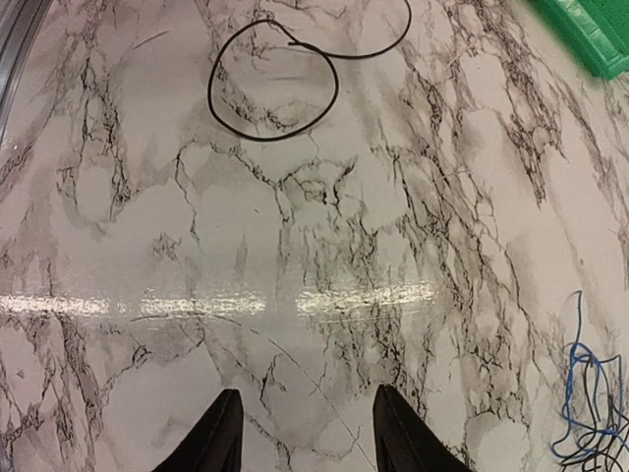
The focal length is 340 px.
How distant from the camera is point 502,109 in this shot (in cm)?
20.4

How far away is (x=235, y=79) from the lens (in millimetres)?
192

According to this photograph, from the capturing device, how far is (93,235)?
0.168m

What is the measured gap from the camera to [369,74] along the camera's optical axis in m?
0.199

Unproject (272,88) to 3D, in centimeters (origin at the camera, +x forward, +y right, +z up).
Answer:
(19.2, -2.1, 8.8)

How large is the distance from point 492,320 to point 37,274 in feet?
0.906

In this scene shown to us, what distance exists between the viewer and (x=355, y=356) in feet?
0.550

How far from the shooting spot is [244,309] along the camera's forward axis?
0.551ft

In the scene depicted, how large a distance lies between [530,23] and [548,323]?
0.269 m

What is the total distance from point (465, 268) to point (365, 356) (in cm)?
7.6

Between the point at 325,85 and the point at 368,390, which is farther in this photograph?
the point at 325,85

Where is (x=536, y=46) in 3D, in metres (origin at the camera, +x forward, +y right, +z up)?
(0.223, 0.206, 0.168)

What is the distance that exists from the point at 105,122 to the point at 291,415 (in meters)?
0.205

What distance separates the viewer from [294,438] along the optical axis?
0.515ft

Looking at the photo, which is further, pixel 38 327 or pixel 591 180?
pixel 591 180

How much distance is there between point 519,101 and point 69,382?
1.169 feet

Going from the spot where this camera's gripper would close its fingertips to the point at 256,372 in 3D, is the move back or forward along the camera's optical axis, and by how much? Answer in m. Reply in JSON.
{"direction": "forward", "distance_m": 0.069}

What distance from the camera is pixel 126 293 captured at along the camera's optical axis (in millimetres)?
164

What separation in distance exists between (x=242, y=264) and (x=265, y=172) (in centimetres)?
5.1

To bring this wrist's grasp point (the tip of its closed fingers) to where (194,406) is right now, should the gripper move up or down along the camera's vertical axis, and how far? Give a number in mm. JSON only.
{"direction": "down", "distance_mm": 39}

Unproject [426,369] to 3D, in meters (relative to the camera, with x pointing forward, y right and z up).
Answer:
(0.169, 0.066, -0.074)

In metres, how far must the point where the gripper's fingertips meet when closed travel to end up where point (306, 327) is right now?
0.075

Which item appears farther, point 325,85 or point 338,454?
point 325,85

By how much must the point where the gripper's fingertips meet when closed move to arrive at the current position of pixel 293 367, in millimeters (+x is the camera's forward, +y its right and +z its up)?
(71, -8, -16)

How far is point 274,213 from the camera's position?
178 mm
